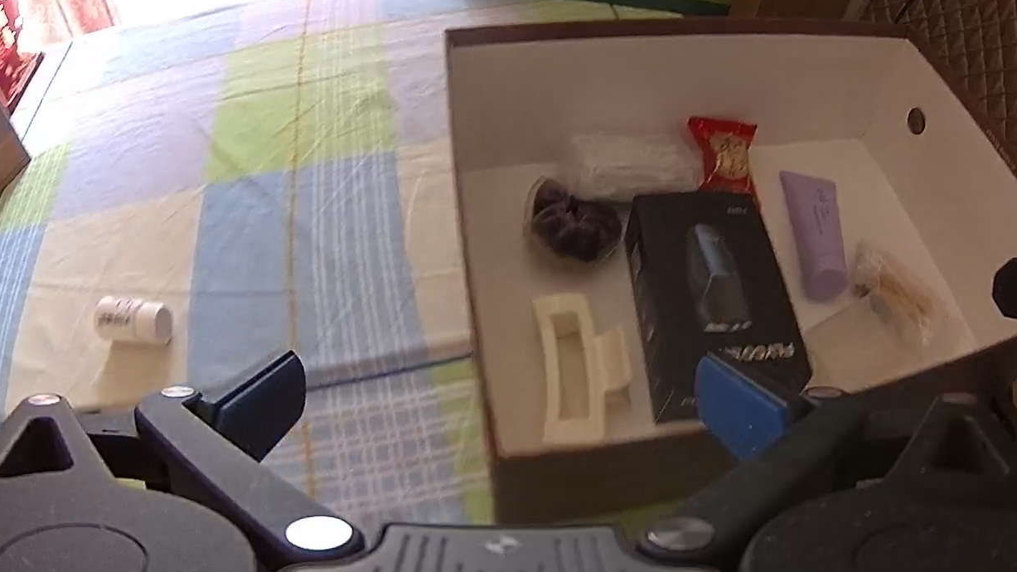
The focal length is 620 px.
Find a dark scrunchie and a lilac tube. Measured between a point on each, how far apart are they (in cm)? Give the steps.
Dark scrunchie: pixel (571, 223), depth ≈ 34.8 cm
Lilac tube: pixel (816, 230), depth ≈ 36.4 cm
Offset in the image plane ≈ 16.4 cm
Depth offset = 36.4 - 34.8 = 1.6 cm
Distance = √(offset in the image plane² + depth offset²) = √(16.4² + 1.6²) = 16.5 cm
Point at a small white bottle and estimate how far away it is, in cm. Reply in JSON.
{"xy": [133, 320], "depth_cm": 31.3}
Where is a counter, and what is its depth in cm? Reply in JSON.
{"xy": [248, 210], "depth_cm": 40.1}
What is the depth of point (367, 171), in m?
0.425
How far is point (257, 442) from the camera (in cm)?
11.3
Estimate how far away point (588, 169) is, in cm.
37.3
